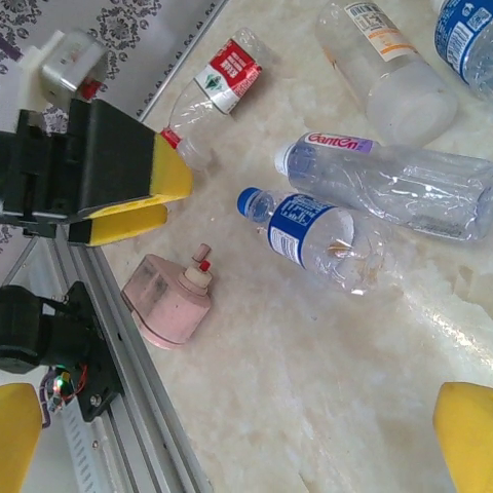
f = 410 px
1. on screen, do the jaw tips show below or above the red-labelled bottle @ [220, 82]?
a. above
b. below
b
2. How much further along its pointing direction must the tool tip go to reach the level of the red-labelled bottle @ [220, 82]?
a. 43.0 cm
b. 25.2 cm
a
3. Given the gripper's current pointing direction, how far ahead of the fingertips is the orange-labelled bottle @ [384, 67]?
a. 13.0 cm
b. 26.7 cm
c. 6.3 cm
b
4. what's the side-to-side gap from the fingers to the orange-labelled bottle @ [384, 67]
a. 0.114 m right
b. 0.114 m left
a
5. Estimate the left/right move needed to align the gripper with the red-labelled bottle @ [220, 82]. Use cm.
1.6 cm left
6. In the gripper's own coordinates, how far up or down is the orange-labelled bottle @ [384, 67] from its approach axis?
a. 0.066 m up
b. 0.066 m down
a
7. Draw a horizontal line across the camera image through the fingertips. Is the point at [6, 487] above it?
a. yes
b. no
b
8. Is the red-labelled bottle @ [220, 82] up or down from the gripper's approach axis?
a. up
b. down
a
